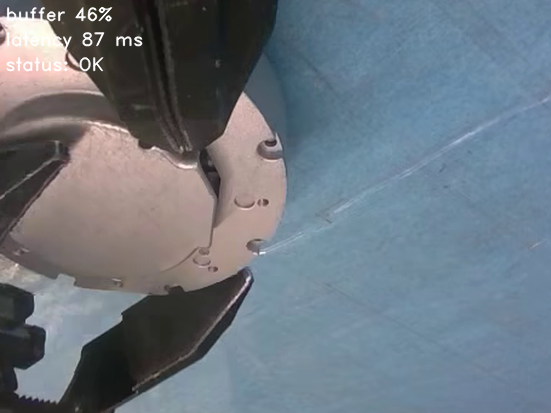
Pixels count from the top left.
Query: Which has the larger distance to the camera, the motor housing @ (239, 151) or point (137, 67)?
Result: motor housing @ (239, 151)
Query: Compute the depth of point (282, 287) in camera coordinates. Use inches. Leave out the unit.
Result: 8.5
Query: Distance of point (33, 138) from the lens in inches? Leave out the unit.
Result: 3.8
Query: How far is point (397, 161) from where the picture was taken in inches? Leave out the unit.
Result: 6.1
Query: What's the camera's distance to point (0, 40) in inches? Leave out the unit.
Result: 3.4
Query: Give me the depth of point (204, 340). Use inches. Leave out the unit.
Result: 5.6
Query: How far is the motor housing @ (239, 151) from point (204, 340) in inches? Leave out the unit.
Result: 2.5
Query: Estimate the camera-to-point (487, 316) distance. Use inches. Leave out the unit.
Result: 9.1
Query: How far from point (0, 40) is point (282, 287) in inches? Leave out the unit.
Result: 6.2
